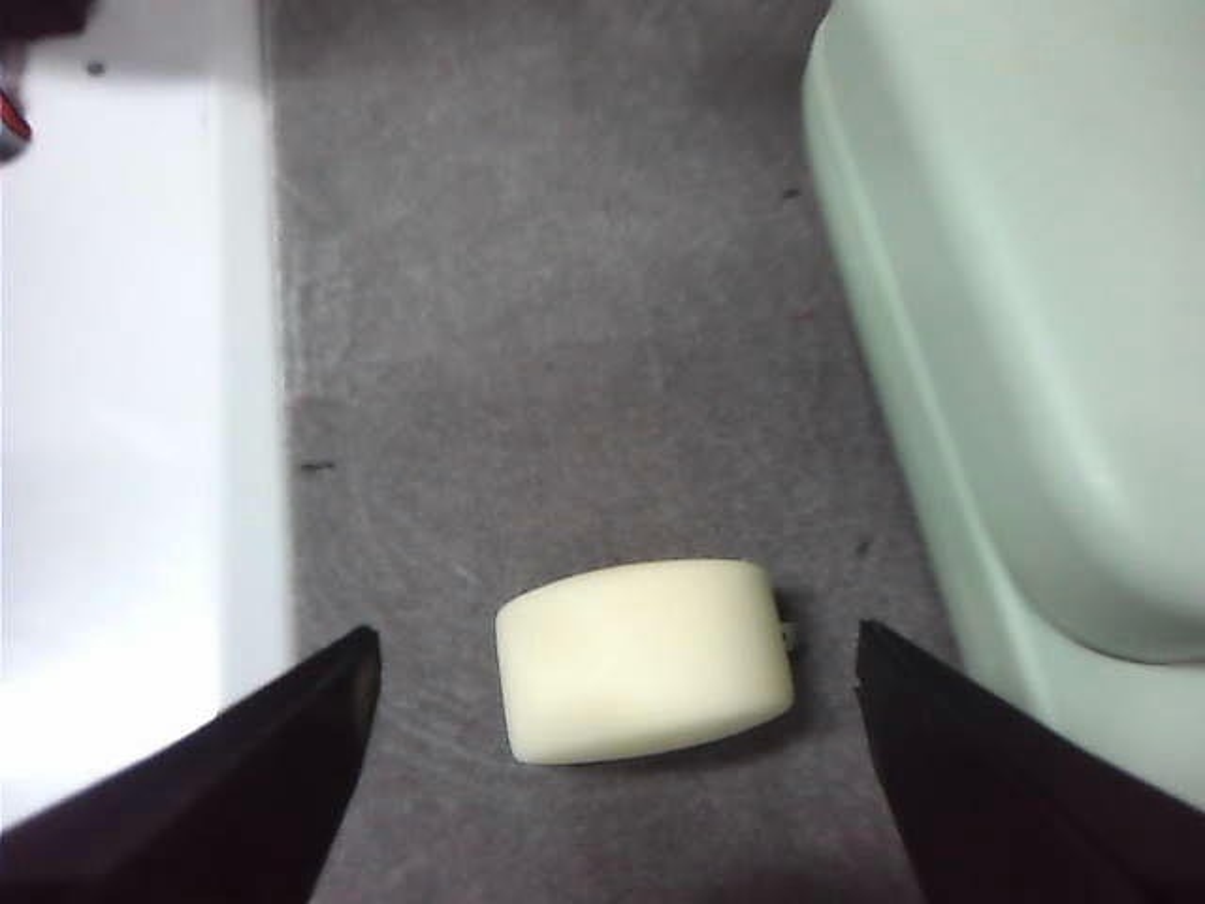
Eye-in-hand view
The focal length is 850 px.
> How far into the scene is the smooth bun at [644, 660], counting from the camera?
Approximately 0.165 m
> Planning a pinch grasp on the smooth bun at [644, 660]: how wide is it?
Approximately 0.037 m
